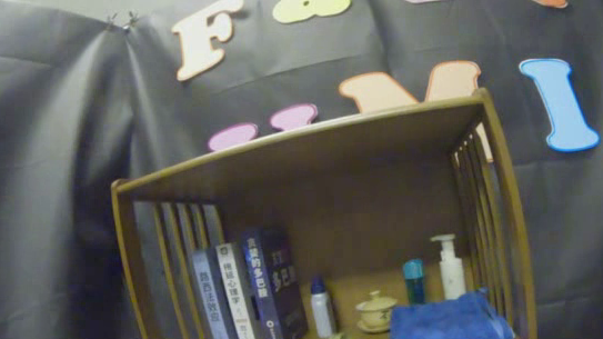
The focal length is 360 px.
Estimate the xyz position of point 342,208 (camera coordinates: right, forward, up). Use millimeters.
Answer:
(89, 783, -96)

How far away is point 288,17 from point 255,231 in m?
0.779

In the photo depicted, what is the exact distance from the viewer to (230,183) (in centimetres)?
67.6

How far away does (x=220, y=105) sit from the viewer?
40.07 inches

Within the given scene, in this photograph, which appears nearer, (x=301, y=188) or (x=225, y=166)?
(x=225, y=166)

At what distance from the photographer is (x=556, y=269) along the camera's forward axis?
0.683 metres

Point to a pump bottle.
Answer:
[449,267]

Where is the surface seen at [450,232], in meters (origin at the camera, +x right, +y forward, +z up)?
(0.313, 0.711, -0.142)

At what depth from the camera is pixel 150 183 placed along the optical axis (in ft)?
1.756

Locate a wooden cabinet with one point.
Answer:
[334,325]

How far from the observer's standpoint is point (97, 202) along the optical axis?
2.823 ft

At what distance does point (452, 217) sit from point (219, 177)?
478mm

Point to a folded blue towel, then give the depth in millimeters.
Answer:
(452, 330), 417 millimeters

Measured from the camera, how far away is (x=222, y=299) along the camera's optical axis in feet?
2.075

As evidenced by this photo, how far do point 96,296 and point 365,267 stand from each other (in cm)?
65.3

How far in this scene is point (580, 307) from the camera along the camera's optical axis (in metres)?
0.642

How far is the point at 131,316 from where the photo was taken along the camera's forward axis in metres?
0.832

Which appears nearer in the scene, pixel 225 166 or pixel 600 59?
pixel 225 166

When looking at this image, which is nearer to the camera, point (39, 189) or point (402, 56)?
point (39, 189)

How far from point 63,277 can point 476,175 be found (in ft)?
2.774

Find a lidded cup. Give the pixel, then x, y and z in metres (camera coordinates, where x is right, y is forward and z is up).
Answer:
[378,310], at (0.140, 0.607, -0.293)
